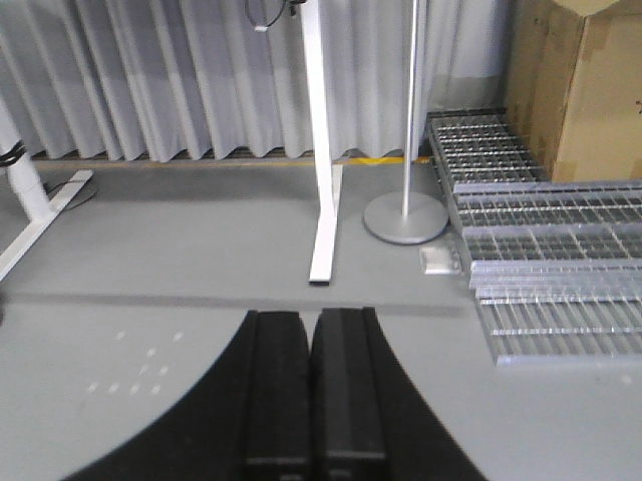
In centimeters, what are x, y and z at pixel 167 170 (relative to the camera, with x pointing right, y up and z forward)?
(-59.9, 19.6, 208.7)

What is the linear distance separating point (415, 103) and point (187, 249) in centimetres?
96.5

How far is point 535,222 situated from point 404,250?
14.88 inches

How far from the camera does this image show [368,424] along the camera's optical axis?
8.8 centimetres

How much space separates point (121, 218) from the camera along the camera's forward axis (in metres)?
1.819

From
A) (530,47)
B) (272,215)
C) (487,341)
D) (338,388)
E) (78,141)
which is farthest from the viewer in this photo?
(78,141)

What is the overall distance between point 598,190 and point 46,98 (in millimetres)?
2037

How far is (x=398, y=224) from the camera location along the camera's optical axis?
5.260ft

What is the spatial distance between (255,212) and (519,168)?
0.879 metres

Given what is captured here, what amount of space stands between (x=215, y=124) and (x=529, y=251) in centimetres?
123.5

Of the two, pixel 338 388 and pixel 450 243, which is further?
pixel 450 243

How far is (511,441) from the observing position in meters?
1.015

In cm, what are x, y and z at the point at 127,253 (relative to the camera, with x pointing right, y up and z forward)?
(-60.2, -11.9, 164.7)

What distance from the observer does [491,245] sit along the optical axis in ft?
4.321

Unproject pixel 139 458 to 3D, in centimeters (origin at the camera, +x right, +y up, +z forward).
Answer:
(-2.6, -3.7, 7.7)

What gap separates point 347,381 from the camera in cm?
10.1

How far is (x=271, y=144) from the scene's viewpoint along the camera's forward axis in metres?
2.041

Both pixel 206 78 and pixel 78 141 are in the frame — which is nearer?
pixel 206 78

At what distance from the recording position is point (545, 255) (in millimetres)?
1280

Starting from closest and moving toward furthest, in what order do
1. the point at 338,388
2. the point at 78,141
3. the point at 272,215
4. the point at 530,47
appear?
the point at 338,388 → the point at 530,47 → the point at 272,215 → the point at 78,141

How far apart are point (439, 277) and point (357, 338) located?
136.9 centimetres

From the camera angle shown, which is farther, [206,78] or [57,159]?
[57,159]

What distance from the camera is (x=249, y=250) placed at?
1606 mm
